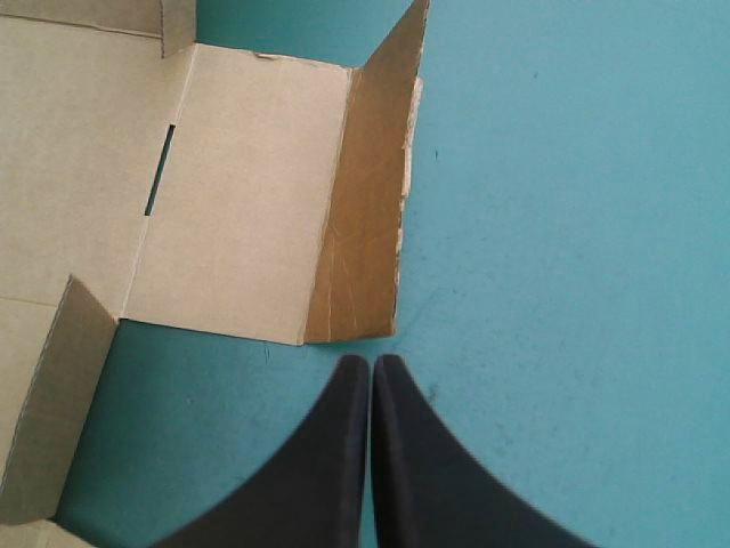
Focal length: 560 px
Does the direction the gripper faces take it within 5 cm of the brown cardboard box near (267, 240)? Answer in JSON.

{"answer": false}

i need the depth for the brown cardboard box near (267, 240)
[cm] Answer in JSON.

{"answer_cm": 33.7}

